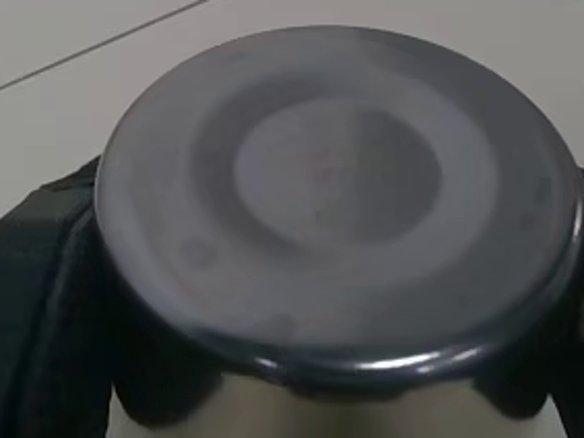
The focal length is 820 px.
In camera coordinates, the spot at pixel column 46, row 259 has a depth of 7.2 centimetres.
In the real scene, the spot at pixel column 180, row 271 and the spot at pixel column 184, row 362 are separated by 0.7 centimetres, point to point.
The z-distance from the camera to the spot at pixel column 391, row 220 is 7.5 centimetres.
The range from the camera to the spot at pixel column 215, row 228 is 7.3 centimetres.
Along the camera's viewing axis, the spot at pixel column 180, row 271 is 7.0 centimetres out.
